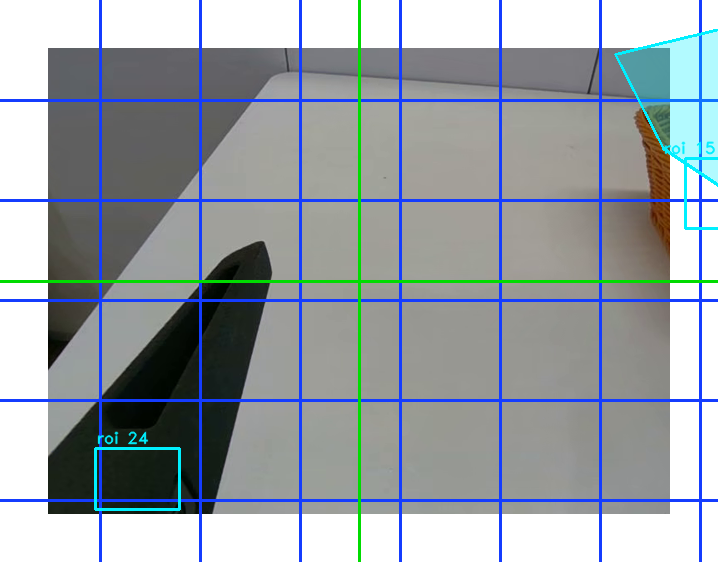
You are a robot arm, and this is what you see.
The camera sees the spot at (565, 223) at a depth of 46.7 centimetres.
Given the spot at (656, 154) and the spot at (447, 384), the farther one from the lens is the spot at (656, 154).
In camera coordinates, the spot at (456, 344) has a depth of 36.3 centimetres.
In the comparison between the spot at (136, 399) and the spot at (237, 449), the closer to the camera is the spot at (136, 399).
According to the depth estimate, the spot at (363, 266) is 42.6 centimetres from the camera.
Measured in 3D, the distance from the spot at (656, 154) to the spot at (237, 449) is 36.8 centimetres.
